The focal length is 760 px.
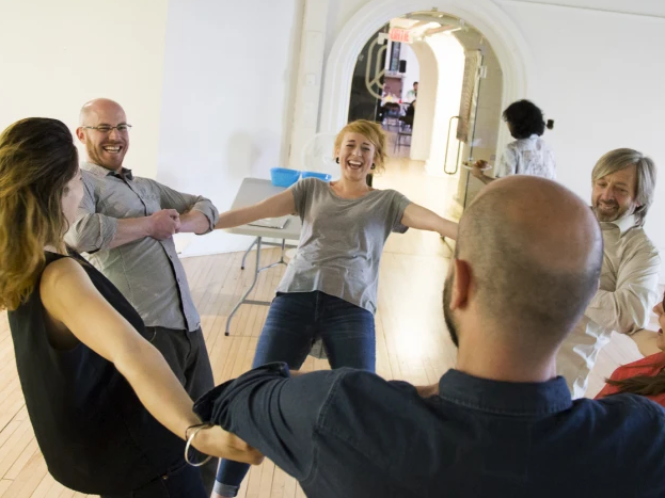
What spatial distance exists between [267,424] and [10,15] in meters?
5.88

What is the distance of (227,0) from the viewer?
6.30 m

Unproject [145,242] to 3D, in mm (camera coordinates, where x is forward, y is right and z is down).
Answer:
(2668, -652, -22)

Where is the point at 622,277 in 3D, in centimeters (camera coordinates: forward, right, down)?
(241, 93, 9)

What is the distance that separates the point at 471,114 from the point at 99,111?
669 centimetres

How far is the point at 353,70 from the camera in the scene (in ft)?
24.6

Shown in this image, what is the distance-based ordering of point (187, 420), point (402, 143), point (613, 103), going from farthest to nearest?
point (402, 143), point (613, 103), point (187, 420)

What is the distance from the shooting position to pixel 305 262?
2.87m

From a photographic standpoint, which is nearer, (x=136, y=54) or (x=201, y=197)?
(x=201, y=197)

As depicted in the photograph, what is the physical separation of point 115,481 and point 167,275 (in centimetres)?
112

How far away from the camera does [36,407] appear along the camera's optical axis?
1578 mm

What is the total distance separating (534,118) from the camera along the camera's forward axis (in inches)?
230

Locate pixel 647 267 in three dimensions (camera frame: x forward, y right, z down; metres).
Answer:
(2.35, 0.98, 0.06)

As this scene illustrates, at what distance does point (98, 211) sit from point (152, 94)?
3.65m

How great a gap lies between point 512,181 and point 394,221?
191cm

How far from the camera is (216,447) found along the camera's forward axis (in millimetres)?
1357

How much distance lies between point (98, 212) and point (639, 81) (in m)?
6.38

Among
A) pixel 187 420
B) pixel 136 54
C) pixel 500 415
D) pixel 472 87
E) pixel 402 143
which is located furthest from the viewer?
pixel 402 143

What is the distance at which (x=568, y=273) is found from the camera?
1035 millimetres

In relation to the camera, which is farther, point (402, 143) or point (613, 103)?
point (402, 143)

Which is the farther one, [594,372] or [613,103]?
[613,103]

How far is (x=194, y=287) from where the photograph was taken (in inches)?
230

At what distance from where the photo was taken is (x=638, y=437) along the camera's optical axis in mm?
1039
